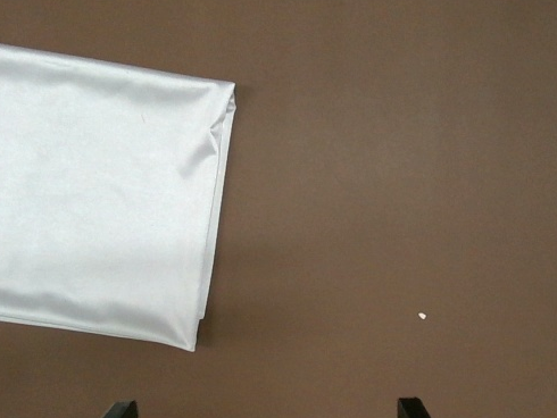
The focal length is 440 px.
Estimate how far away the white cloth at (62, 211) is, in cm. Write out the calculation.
Actual size ≈ 35.0 cm
Opposite edges: (45, 325), (86, 59)
Size in pixels = √((86 − 45)² + (325 − 59)²) = 269 px
Depth = focal length × actual size / size in pixels = 440 × 35.0 / 269 = 57.2 cm
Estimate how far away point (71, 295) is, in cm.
57.8
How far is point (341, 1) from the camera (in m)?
0.56
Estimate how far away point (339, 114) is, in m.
0.57
